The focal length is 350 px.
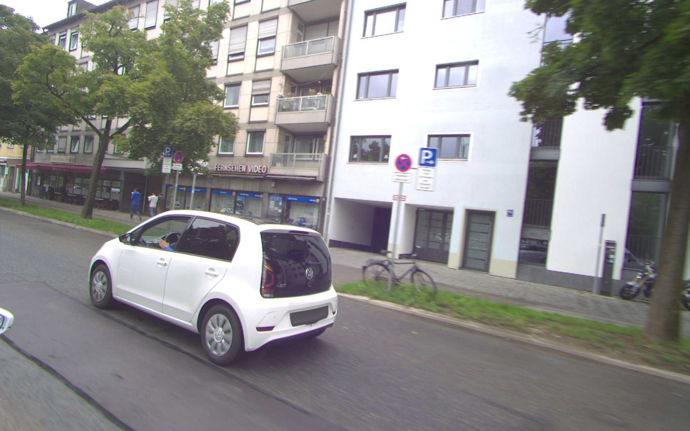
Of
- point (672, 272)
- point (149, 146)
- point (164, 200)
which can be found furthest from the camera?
point (164, 200)

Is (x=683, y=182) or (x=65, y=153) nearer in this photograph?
(x=683, y=182)

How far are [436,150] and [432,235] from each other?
29.1ft

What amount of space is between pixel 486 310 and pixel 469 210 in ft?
25.8

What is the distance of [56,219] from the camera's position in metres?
16.1

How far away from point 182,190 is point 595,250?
23500mm

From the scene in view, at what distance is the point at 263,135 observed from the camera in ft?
66.7

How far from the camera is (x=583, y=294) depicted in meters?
11.0

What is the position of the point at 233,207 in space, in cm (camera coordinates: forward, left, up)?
(2102, 671, 99)

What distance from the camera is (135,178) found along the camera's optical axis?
2683 cm

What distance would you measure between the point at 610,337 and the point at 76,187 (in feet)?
127

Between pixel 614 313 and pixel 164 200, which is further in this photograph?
pixel 164 200

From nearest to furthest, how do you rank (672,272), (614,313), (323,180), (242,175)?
(672,272) → (614,313) → (323,180) → (242,175)

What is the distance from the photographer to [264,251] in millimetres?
3380

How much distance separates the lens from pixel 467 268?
14416mm

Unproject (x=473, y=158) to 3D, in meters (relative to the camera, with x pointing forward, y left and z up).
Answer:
(14.02, -5.01, 2.52)

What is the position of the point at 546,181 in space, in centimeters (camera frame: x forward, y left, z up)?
(1825, -1031, 217)

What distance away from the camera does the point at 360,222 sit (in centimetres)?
1968

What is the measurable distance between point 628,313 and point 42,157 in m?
43.7

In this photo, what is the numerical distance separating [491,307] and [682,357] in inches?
116

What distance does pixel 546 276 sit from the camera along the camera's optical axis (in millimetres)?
12777

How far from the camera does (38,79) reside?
15780 mm

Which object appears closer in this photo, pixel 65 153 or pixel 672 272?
pixel 672 272
